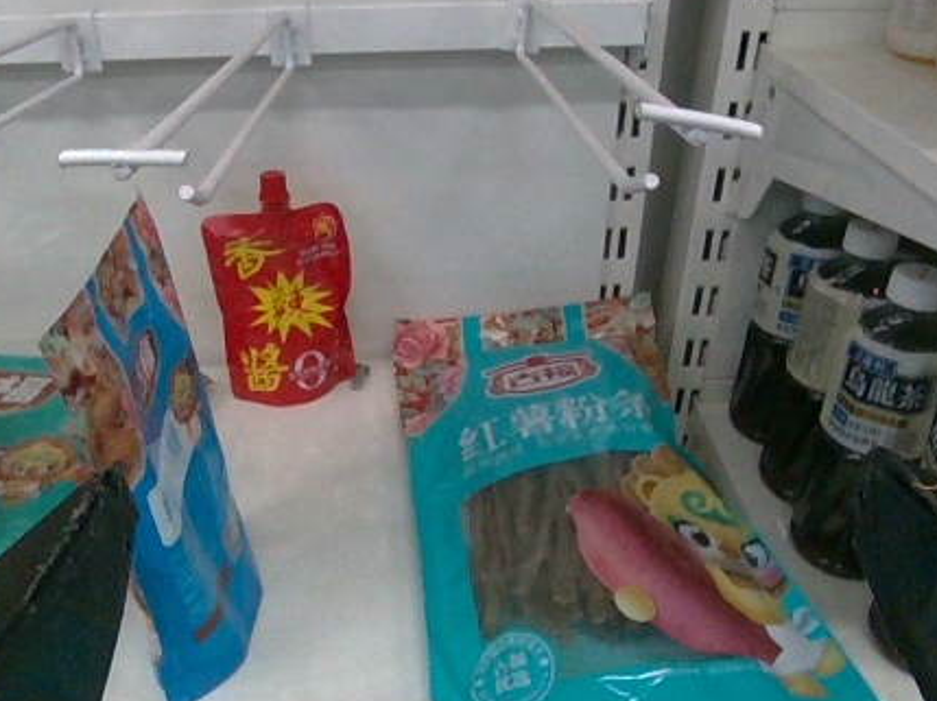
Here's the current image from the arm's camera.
Question: How far is the teal noodle bag from the end effector fingertips?
Answer: 37.1 centimetres, roughly.

